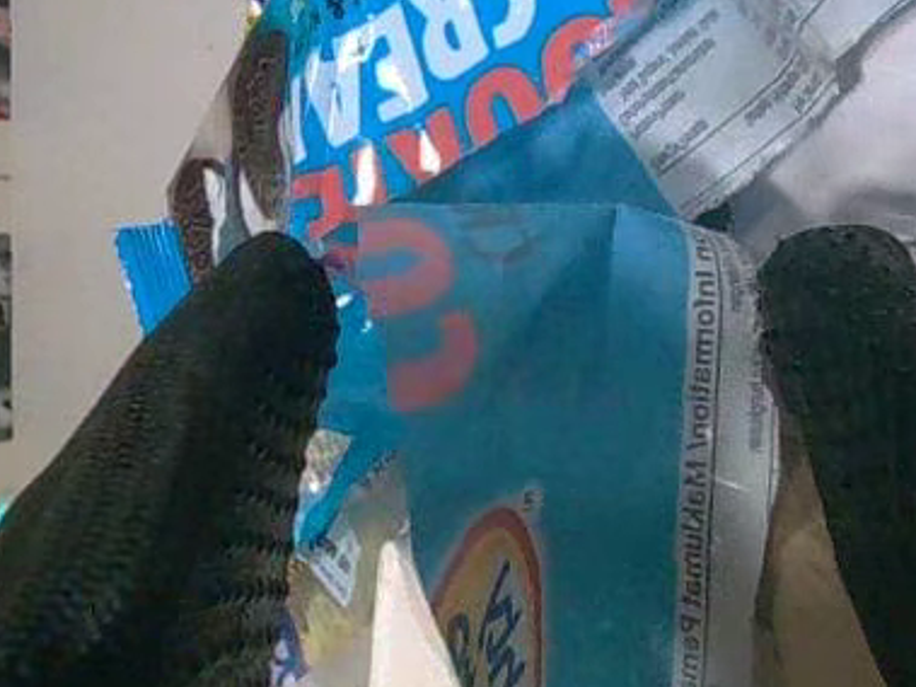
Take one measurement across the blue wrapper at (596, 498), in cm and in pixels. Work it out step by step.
True span: about 3.9 cm
Edge pixels: (404, 498), (772, 498)
Apparent span = 772 - 404 = 368 px
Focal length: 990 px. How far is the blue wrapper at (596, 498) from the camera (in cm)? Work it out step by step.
Distance from the camera = focal length * true span / apparent span = 990 * 3.9 / 368 = 10.5 cm
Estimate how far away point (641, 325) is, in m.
0.11
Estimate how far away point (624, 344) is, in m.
0.11
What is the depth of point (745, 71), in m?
0.12
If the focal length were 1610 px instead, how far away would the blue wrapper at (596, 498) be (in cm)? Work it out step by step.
Distance from the camera = focal length * true span / apparent span = 1610 * 3.9 / 368 = 17.1 cm
